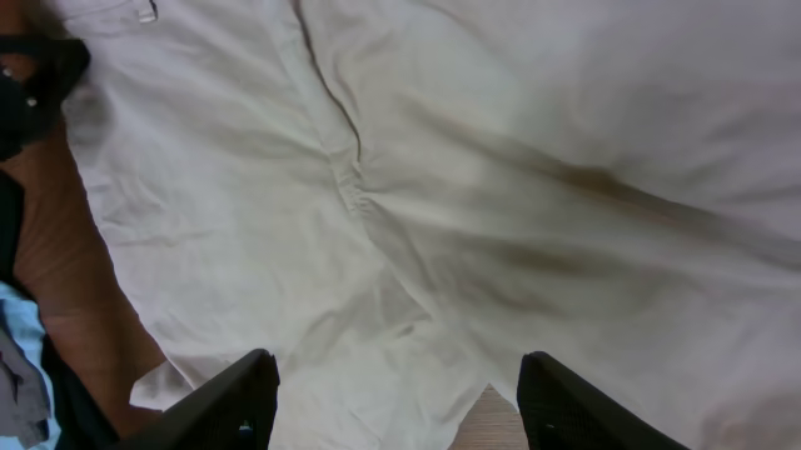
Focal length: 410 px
how far to the beige cloth at (437, 188) from the fingertips
[inches] Format: JSON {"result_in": 6.4}
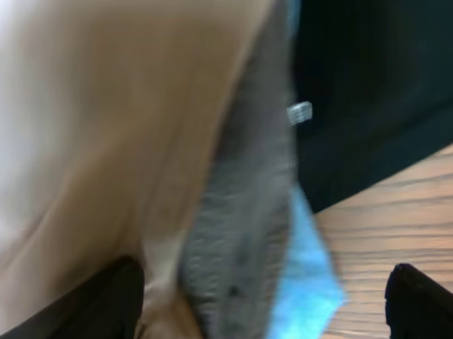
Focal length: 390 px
how far to the black garment at (409, 56) from the fingertips
[inches] Format: JSON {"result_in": 4.1}
